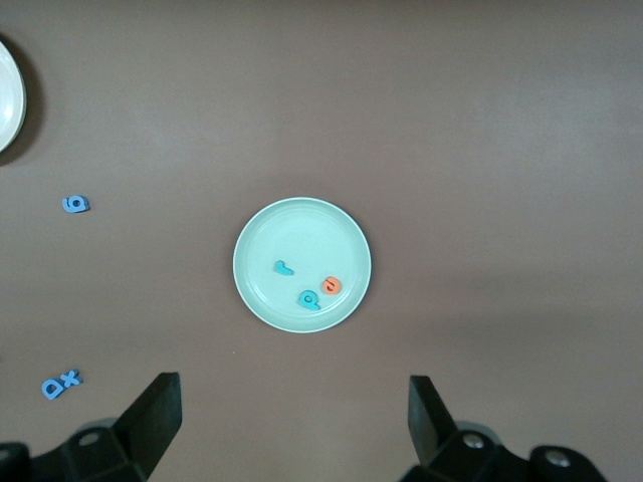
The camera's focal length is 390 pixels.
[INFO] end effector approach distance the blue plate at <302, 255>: 41.7 cm.
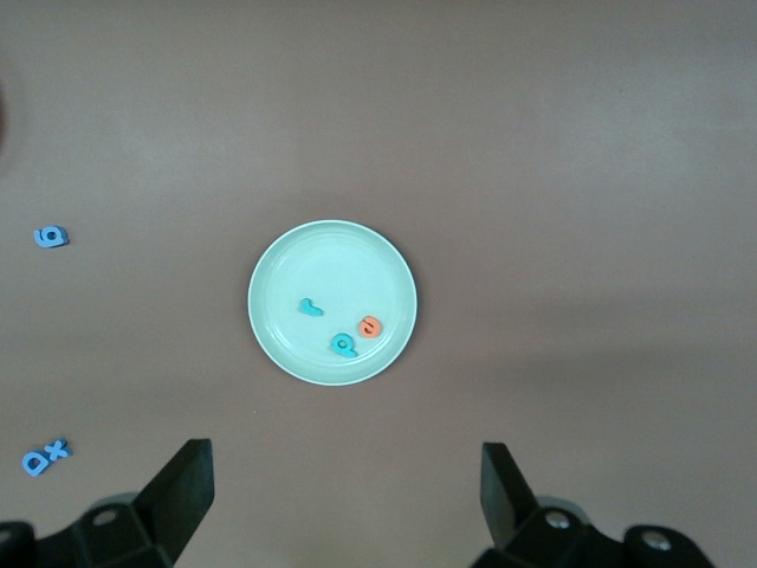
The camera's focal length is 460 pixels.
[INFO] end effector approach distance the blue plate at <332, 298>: 39.7 cm.
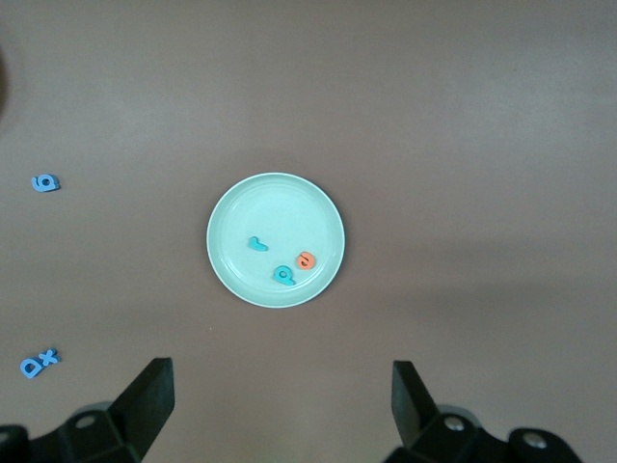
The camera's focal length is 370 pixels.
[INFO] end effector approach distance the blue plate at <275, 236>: 39.7 cm.
